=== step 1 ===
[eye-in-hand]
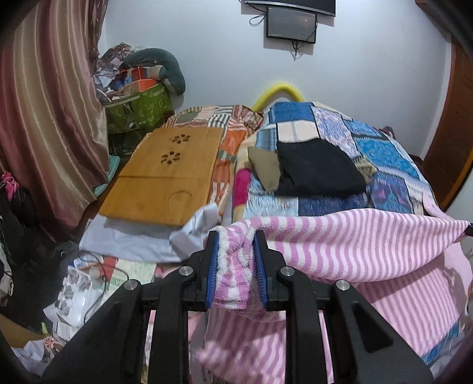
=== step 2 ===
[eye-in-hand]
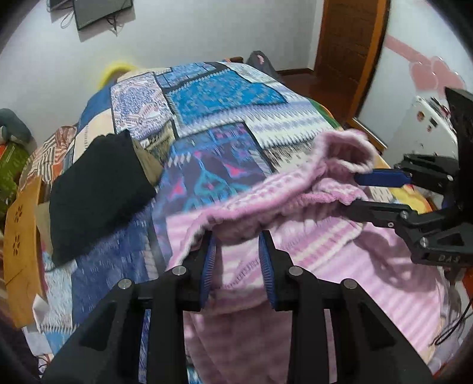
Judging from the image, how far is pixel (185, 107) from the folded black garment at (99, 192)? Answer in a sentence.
That's roughly 11.9 in.
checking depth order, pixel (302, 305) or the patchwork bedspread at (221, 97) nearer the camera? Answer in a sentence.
Pixel (302, 305) sits closer.
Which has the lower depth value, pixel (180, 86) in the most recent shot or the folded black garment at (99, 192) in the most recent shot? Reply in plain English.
the folded black garment at (99, 192) in the most recent shot
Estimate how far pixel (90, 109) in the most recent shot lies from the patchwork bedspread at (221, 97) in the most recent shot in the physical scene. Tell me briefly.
~19.4 in
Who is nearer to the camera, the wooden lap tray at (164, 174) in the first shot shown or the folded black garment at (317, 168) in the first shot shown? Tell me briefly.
The folded black garment.
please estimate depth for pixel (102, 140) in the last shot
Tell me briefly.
Close to 12.2 in.
